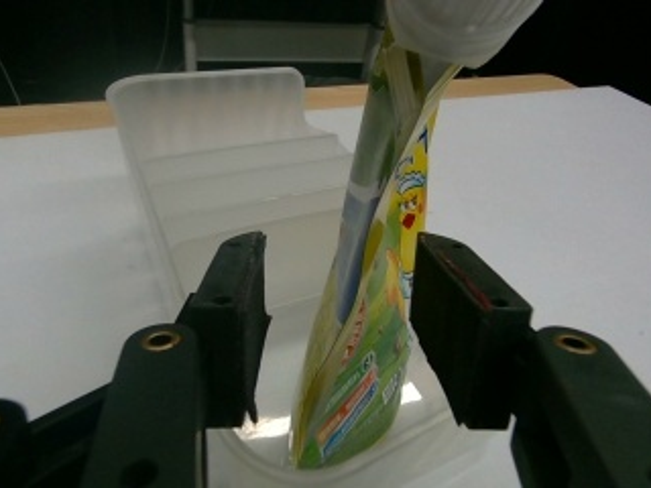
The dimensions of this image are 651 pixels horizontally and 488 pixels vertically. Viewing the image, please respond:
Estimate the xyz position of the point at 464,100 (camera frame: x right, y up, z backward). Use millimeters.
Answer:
(165, 171, -536)

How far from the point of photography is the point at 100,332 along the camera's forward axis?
0.221 meters

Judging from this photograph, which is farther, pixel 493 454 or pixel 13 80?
pixel 13 80

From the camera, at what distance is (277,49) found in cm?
161.6

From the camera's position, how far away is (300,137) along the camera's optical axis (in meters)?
0.308

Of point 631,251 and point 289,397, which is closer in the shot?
point 289,397

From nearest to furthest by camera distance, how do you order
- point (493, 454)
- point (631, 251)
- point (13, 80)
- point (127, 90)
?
point (493, 454) → point (127, 90) → point (631, 251) → point (13, 80)

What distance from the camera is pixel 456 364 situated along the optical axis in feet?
0.275

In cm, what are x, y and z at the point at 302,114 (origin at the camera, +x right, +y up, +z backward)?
(-1.6, 8.8, -30.0)

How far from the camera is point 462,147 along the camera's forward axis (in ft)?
1.434

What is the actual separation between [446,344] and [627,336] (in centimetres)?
25.2

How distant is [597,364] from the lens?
0.213 ft

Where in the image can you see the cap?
[456,25]

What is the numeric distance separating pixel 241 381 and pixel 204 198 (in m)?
0.160

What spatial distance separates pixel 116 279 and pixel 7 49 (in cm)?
168.6

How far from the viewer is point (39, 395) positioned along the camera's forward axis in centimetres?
19.0

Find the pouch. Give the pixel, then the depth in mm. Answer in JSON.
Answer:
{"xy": [369, 344], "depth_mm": 157}

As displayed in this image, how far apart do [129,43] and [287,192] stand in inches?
57.35

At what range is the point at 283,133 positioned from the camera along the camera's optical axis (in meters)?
0.300
